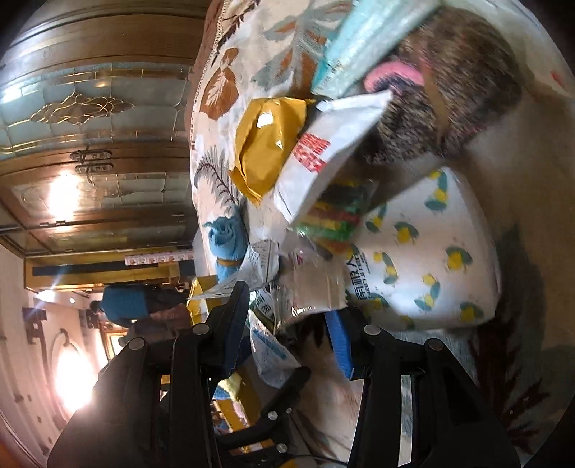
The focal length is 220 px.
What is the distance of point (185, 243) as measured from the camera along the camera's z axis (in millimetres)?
2563

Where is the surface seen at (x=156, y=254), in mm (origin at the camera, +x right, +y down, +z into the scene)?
(-1496, 229, 2270)

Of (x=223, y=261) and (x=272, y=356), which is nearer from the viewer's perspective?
(x=272, y=356)

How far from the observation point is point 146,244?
7.476ft

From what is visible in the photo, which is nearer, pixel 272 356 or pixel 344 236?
pixel 344 236

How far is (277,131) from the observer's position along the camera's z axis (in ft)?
0.407

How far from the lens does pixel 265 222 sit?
18.5 centimetres

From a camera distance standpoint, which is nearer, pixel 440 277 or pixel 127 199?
pixel 440 277

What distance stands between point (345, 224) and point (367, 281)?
2.6 centimetres

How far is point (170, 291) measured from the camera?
8.438ft

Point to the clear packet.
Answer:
[309, 288]

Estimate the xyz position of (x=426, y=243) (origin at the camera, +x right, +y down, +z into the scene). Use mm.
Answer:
(49, 3, 65)

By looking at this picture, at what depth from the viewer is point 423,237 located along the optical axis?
0.217ft

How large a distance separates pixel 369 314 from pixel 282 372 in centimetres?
10.8

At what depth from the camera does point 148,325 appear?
2.297 metres

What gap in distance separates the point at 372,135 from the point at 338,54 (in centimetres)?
3.8

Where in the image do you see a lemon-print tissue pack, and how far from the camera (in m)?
(428, 252), 0.065 m

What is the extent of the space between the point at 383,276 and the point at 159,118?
1.187 metres

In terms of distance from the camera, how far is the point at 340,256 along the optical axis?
0.097 metres
